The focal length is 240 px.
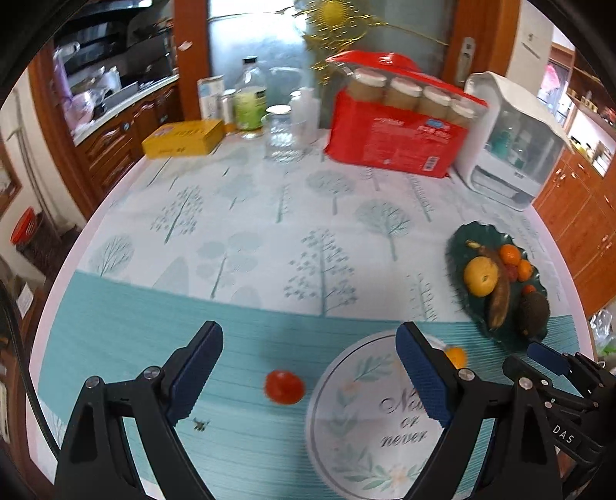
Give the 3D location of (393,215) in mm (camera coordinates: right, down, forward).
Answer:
(141, -73, 361)

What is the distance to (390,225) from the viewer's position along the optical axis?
1.144ft

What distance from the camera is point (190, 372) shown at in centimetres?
7.6

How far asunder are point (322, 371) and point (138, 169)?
1.794 feet

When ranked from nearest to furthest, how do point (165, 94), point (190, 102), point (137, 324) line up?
1. point (137, 324)
2. point (190, 102)
3. point (165, 94)

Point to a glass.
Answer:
(282, 134)

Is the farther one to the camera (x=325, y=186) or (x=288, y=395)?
(x=325, y=186)

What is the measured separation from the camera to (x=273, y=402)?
0.644ft

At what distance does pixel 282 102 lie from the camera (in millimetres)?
459

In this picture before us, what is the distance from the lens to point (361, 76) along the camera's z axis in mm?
288

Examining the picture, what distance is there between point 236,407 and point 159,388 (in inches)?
6.30

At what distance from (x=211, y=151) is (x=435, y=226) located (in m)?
0.473

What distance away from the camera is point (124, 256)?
0.909 feet

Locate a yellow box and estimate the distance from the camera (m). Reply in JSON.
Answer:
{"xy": [182, 139], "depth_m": 0.410}

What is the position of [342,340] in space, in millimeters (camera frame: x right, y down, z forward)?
(39, 85, 240)

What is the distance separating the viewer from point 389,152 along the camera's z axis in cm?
40.7

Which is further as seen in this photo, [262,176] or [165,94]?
[165,94]

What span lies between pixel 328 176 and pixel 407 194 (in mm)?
152

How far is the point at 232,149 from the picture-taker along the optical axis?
0.455 m
